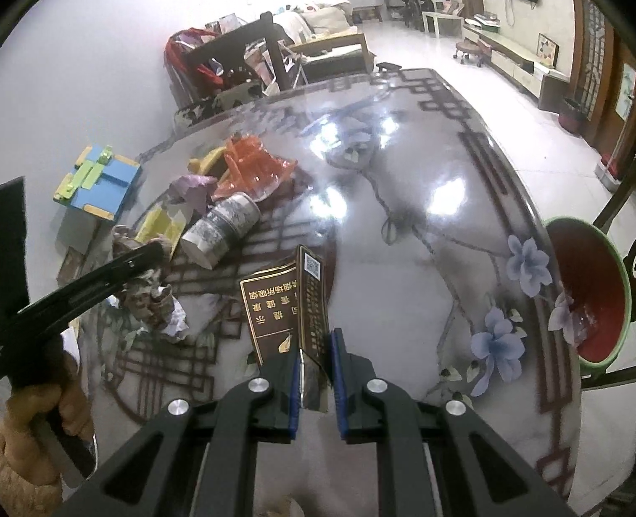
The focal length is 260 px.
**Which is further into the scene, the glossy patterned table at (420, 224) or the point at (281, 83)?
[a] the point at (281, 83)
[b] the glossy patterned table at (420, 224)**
a

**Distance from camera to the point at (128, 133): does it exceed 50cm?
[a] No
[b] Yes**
b

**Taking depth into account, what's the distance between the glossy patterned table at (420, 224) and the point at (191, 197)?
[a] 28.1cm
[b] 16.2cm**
a

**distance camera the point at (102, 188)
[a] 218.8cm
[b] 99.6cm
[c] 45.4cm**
c

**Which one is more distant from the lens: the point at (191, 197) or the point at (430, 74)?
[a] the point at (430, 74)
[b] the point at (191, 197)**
a

